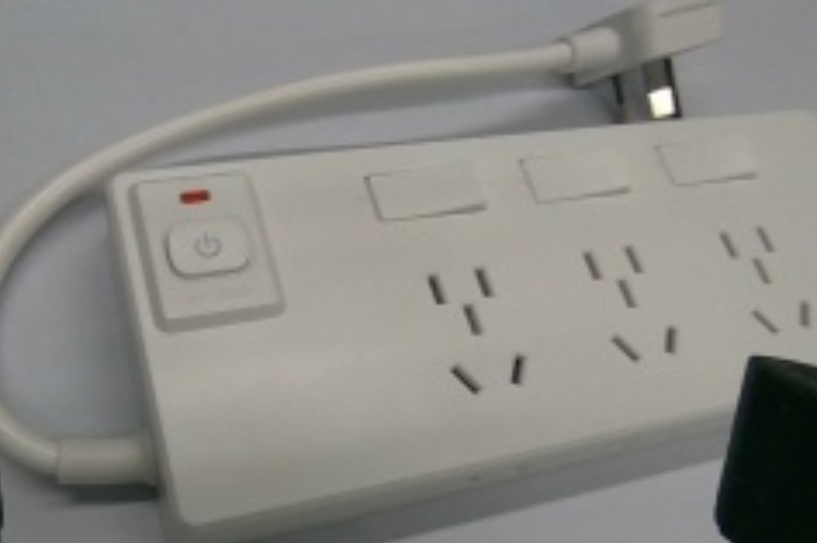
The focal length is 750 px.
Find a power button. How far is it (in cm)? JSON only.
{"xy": [209, 247], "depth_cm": 16.9}
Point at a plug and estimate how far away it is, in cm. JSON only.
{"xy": [628, 46], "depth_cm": 21.9}
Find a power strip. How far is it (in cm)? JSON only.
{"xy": [451, 316], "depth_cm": 17.7}
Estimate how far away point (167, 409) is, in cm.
15.7
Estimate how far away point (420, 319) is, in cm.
17.5
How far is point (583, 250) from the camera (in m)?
0.191
